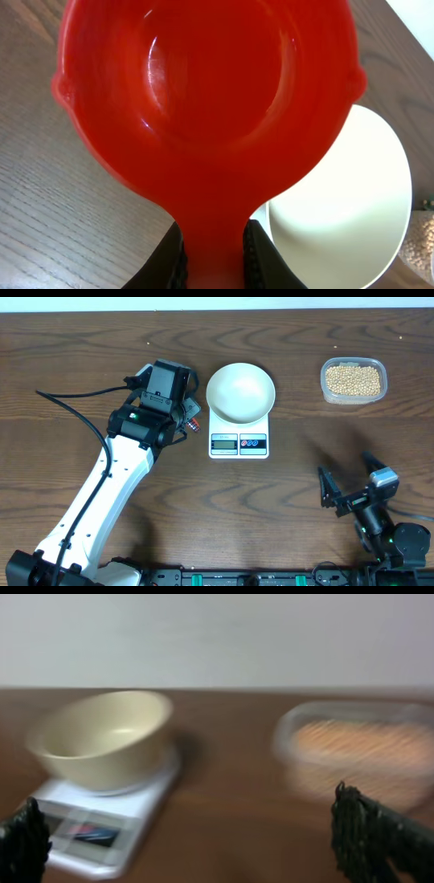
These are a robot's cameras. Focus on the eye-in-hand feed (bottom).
how much further does the gripper need to advance to be level with the scale near (99, 821)
In cm, please. A rough figure will do.
18 cm
How far laterally do the gripper fingers have to travel to be aligned with the scale near (99, 821)? In cm, please. A rough figure will do.
left: 9 cm
